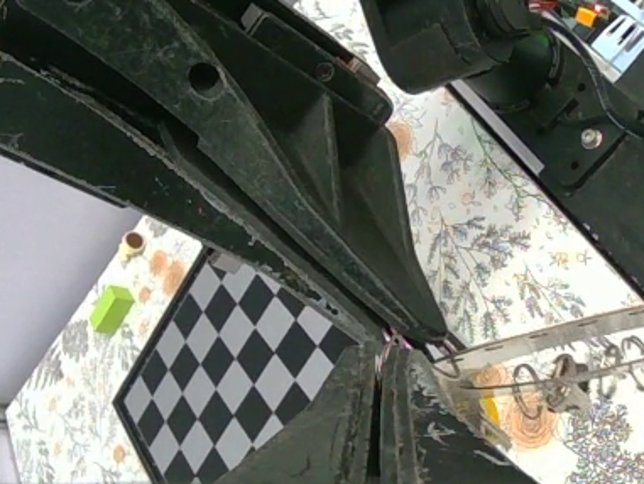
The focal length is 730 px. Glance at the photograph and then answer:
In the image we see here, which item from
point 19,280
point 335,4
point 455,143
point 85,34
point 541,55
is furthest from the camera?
point 19,280

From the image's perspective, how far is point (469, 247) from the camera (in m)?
0.539

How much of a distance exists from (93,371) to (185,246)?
0.198m

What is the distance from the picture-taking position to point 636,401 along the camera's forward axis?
426 millimetres

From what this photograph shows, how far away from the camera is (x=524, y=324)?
0.492 m

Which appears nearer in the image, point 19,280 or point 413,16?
point 413,16

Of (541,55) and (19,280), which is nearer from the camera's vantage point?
(541,55)

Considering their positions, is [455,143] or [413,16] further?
[455,143]

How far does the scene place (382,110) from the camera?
216 mm

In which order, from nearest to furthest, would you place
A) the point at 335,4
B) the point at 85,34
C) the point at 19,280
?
the point at 85,34 < the point at 335,4 < the point at 19,280

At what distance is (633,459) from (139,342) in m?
0.551

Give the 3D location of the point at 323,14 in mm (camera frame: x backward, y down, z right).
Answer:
(-724, -222, 4)

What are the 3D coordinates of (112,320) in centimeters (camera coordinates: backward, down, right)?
(-85.5, 9.1, -23.6)

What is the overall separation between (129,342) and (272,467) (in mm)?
775

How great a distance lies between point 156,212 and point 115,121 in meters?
0.023

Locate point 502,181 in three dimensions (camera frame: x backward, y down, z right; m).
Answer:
(-0.532, -0.044, 0.135)

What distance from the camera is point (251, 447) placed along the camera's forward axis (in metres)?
0.622

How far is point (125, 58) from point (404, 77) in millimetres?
303

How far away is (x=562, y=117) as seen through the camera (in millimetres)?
497

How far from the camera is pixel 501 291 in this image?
20.13 inches

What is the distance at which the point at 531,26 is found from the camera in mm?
456

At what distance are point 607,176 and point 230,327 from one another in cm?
36.4

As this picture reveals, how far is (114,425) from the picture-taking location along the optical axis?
2.654 ft
